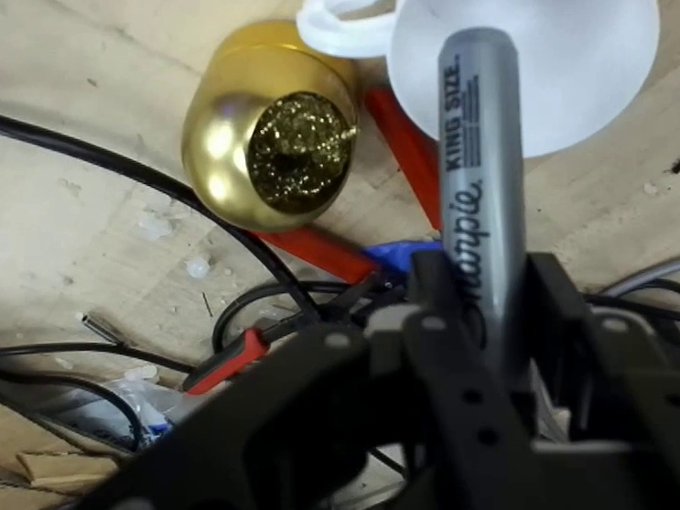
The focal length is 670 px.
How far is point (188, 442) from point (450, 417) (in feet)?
0.119

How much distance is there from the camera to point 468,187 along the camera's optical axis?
0.526 ft

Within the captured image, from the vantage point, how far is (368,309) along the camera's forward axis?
1.242 feet

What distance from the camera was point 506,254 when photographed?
6.19 inches

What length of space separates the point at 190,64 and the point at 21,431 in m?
0.326

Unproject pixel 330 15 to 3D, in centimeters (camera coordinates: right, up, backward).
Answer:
(-0.3, 7.1, -19.5)

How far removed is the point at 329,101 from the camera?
24.9cm

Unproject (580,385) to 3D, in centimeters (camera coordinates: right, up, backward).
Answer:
(4.7, -2.5, -12.9)

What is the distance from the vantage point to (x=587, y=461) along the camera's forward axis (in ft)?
0.308

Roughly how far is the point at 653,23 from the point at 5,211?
333 millimetres

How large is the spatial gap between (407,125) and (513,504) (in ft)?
0.757

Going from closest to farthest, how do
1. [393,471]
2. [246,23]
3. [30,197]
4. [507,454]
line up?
[507,454]
[246,23]
[30,197]
[393,471]

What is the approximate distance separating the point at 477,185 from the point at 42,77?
227 millimetres

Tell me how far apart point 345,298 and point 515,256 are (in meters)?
0.215

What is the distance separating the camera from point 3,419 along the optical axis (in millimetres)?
477

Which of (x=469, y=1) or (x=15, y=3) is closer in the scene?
(x=469, y=1)

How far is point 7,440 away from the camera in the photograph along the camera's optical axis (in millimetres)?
495

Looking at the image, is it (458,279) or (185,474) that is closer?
(185,474)

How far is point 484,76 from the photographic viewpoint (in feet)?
0.530

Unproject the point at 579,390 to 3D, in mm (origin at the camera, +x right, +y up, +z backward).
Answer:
(46, -26, -129)

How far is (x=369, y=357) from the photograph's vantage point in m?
0.122

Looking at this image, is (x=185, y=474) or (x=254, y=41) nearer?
(x=185, y=474)

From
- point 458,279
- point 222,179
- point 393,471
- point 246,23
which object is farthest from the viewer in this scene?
point 393,471
